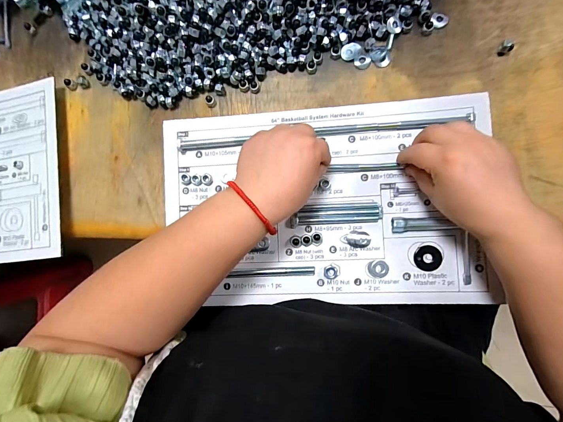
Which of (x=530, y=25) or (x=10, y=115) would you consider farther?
(x=10, y=115)

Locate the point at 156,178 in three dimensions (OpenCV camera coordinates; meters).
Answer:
(-0.168, -0.044, 0.387)

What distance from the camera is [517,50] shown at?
1.184ft

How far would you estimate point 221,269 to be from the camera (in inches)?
10.44

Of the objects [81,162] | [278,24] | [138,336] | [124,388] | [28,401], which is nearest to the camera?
[28,401]

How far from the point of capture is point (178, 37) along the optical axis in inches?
14.11

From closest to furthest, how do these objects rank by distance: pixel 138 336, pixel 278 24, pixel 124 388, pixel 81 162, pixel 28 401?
pixel 28 401
pixel 124 388
pixel 138 336
pixel 278 24
pixel 81 162

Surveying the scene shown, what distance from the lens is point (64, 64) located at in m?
0.41

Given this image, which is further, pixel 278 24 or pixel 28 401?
pixel 278 24

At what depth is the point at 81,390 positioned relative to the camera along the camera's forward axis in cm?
18.7

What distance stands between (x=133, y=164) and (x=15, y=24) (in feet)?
0.94

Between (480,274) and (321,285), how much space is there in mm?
179

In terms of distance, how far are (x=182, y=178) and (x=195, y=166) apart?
22 mm

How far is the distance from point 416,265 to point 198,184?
0.929 feet

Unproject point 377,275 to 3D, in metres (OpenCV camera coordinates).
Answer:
(0.113, 0.077, 0.346)

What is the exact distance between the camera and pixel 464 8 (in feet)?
1.21

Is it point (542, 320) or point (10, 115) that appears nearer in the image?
point (542, 320)

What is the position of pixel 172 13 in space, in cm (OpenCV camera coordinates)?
(-12.9, -23.1, 34.7)

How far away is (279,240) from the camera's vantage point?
14.22 inches

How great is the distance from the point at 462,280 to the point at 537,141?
0.18 m

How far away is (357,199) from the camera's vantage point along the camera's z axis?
35.8 cm

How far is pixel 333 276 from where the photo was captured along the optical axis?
350 millimetres

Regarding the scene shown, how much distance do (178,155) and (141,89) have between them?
4.02 inches
